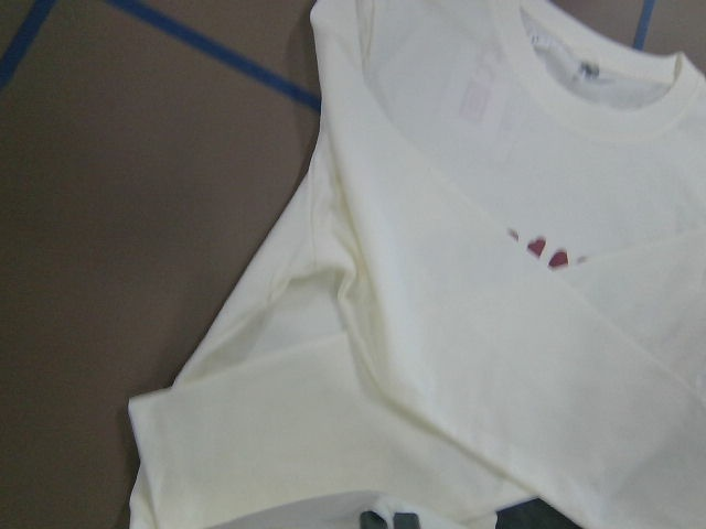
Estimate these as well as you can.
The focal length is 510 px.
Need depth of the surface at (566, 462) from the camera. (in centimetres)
The surface at (566, 462) sits about 36.2 cm away.
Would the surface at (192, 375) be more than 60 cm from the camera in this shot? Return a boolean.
False
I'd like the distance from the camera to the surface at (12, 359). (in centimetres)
Around 27.5 cm.
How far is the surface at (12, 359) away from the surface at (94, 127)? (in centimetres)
Just about 13.7 cm.
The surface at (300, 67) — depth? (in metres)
About 0.338 m.
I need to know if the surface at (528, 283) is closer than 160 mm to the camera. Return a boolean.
False
